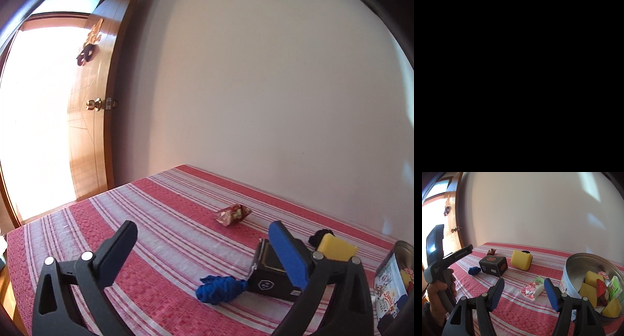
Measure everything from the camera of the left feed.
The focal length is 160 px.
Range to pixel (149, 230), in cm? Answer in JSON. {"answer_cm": 23.5}
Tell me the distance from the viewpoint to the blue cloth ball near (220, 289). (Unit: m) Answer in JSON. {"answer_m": 0.132}
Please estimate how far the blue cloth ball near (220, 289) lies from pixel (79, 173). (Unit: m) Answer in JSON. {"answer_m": 1.234}
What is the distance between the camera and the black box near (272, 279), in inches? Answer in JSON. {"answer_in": 5.3}
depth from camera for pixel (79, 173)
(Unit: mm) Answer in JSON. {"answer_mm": 918}
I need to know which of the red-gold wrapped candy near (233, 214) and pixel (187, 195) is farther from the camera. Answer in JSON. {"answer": "pixel (187, 195)"}
